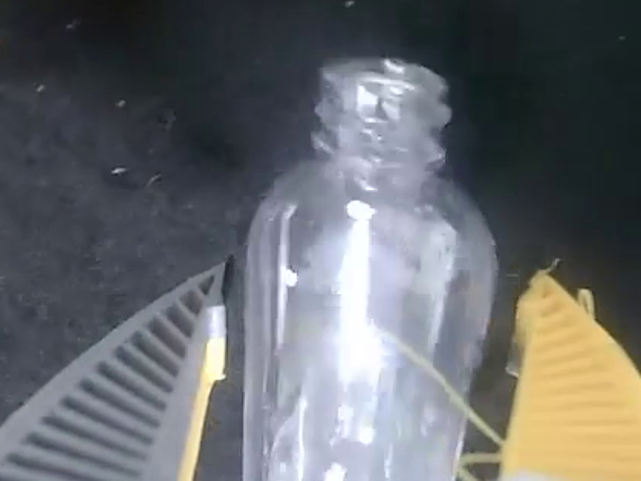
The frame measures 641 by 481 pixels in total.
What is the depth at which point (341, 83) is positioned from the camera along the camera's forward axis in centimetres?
12.4

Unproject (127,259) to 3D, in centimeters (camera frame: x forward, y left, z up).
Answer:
(14.8, 4.1, -0.4)

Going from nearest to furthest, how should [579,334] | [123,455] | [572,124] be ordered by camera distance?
[123,455] → [579,334] → [572,124]

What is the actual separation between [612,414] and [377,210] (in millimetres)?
44

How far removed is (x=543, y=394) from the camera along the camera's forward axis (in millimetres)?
101

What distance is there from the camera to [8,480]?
0.08 m

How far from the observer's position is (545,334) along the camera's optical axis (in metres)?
0.11

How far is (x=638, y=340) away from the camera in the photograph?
16.1cm

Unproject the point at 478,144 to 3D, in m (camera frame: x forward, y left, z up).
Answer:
(0.138, -0.031, 0.019)

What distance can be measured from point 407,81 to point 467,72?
1.6cm

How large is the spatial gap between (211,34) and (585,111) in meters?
0.07

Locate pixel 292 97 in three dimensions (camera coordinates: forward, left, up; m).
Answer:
(0.133, 0.005, 0.028)

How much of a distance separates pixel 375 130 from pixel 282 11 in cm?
2.9

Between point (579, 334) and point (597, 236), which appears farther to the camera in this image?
point (597, 236)

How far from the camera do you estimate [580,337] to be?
111 millimetres

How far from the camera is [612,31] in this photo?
0.420ft

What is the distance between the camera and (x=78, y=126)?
0.439 feet

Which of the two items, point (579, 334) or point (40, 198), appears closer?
point (579, 334)

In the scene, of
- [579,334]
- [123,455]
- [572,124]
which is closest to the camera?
[123,455]

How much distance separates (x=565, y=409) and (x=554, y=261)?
0.192 feet

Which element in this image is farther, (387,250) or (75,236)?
(75,236)

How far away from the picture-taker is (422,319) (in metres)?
0.12
